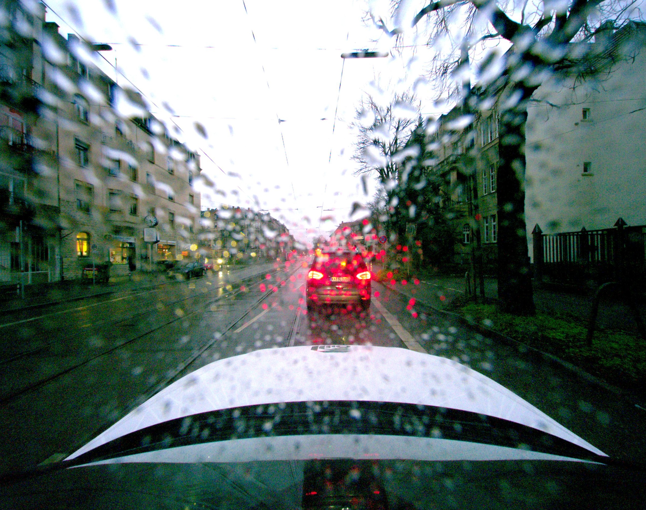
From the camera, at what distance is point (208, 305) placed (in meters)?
7.77

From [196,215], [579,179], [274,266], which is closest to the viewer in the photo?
[579,179]

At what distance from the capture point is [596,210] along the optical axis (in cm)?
1733

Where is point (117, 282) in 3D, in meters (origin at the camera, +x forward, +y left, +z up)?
(16.51, 14.38, -1.95)

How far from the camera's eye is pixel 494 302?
5.91 meters

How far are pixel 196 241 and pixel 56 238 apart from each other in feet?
64.9

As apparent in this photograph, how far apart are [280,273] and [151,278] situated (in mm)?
27743

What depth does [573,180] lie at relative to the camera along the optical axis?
1722 cm

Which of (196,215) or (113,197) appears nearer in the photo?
(113,197)

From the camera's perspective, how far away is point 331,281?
6.24m

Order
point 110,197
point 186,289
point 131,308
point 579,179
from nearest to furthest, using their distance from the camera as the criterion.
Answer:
point 131,308 → point 186,289 → point 579,179 → point 110,197

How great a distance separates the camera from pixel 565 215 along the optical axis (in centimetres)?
1721

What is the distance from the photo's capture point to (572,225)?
678 inches

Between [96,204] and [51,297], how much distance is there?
41.4ft

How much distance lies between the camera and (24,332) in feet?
32.5

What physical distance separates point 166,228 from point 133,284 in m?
15.2

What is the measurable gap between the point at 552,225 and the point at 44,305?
1112 inches

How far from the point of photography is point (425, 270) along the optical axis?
64.2 ft

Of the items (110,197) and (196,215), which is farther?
(196,215)

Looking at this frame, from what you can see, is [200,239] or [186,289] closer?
[186,289]

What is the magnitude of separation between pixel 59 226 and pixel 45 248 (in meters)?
1.88

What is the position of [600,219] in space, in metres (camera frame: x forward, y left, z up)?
(17.19, -19.37, 2.40)

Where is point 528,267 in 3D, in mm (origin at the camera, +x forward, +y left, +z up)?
(5283, -4395, -295)
